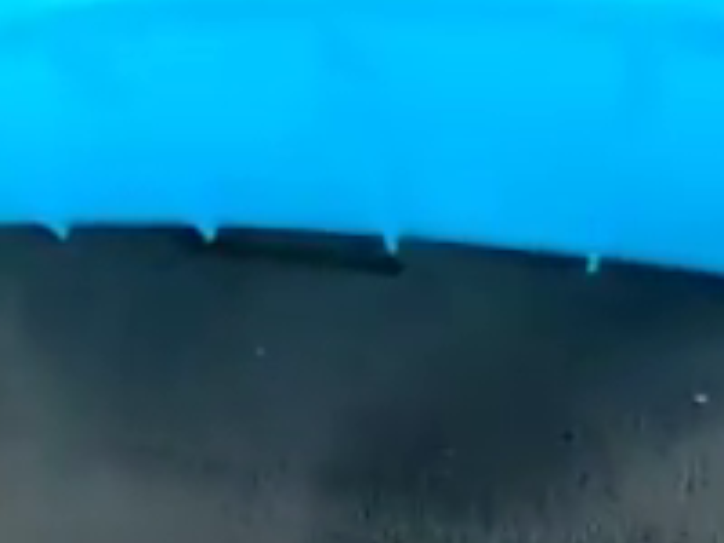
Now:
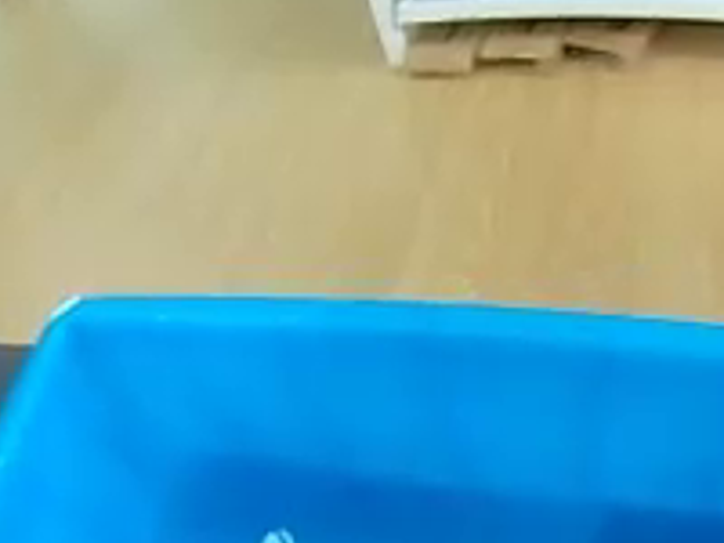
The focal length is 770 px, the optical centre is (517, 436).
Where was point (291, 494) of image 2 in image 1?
out of view
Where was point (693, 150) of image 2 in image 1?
out of view
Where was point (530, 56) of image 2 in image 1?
out of view
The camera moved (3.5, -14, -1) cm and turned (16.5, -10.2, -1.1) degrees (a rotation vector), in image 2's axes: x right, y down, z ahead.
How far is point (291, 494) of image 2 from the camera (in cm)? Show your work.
Match in image 1: out of view, so can't triangulate
Depth ~ 22.0 cm
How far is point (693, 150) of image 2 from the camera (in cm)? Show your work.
Match in image 1: out of view, so can't triangulate
Depth ~ 127.9 cm
